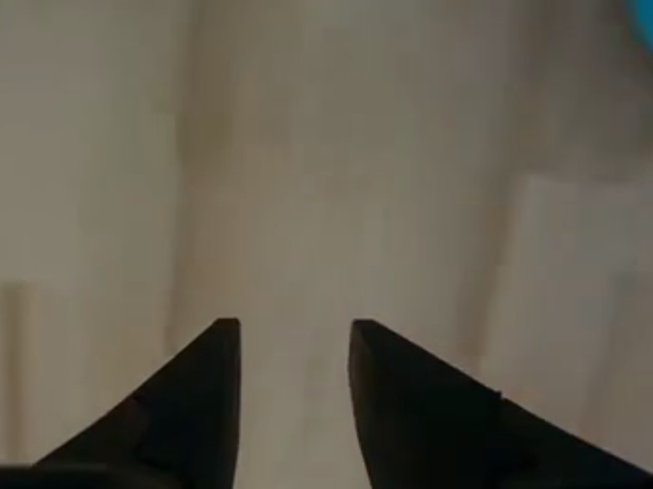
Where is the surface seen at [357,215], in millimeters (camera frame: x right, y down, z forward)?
(11, -12, 247)

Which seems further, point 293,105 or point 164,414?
point 293,105

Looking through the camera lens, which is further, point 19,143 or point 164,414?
point 19,143

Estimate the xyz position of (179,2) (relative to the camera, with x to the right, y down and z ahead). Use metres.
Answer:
(-0.058, -0.095, 0.237)

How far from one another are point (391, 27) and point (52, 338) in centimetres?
19.5

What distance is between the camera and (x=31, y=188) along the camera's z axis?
0.825 feet

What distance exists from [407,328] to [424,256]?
3.2cm

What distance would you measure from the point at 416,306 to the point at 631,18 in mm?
129

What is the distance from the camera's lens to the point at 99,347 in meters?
0.264

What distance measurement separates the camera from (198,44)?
0.239m

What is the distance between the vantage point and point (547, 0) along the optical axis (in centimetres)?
22.7

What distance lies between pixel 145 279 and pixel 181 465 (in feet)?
0.677

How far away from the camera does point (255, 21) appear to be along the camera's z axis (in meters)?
0.233

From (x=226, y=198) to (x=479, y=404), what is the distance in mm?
186

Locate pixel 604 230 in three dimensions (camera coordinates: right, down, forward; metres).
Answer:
(0.105, -0.005, 0.250)

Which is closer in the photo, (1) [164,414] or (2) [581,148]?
(1) [164,414]

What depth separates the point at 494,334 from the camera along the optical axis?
26.0 cm

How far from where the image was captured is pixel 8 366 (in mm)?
273

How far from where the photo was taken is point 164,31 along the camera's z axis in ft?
0.786

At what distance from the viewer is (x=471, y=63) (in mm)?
232

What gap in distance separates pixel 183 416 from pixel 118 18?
21.5 cm
